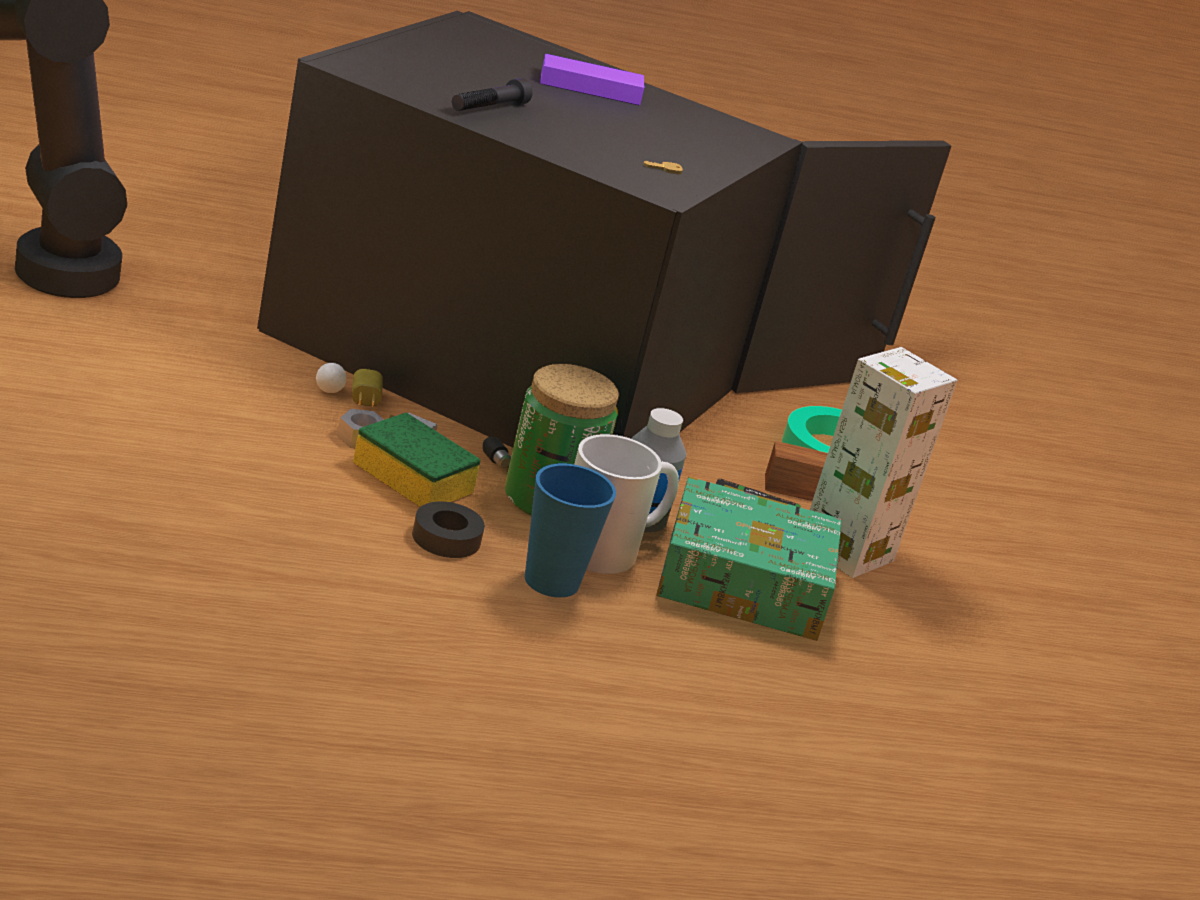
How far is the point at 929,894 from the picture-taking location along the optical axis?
1.407m

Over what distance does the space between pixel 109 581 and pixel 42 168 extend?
0.550 metres

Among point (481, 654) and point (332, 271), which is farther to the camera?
point (332, 271)

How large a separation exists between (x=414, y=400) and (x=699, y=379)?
0.290 metres

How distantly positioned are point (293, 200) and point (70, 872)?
2.680 feet

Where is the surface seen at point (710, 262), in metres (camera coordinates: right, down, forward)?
(0.105, -0.178, 1.817)

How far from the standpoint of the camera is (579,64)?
1922 mm

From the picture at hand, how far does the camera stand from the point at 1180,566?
1946 mm

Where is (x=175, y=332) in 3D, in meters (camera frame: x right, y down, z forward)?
(-0.422, -0.117, 1.901)

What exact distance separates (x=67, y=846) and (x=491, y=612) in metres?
0.448

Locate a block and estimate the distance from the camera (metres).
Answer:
(592, 79), 1.903 metres

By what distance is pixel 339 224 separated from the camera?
1852 millimetres

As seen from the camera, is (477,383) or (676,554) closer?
(676,554)

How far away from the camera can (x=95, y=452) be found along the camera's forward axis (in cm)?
167.7

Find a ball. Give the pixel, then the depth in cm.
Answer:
(331, 378), 184.6 cm

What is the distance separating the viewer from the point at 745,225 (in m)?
1.869

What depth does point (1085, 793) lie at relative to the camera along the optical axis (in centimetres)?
156.3

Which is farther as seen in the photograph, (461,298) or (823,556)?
(461,298)

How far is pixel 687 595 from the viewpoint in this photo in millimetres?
1671
